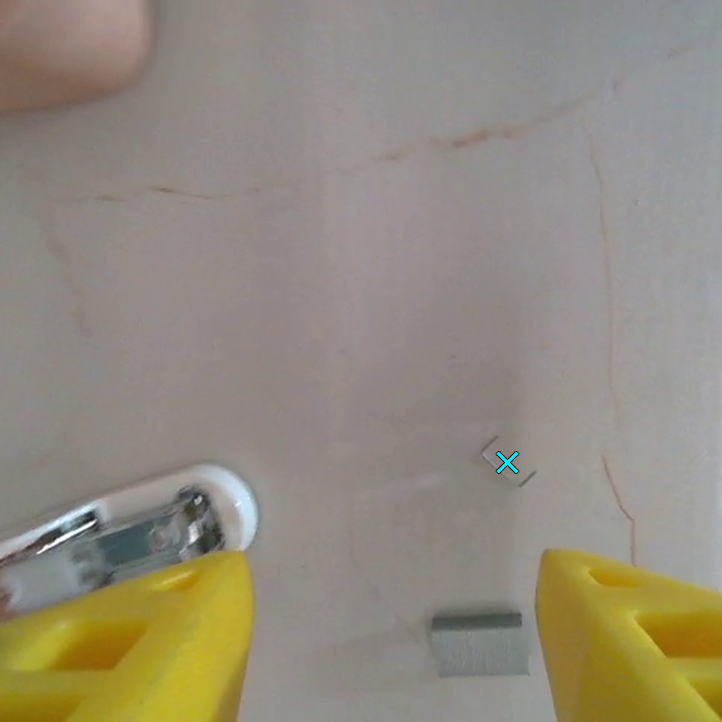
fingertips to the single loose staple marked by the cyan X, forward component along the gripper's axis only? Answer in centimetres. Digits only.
4.7
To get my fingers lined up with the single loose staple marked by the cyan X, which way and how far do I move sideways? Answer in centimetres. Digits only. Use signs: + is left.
-2.7
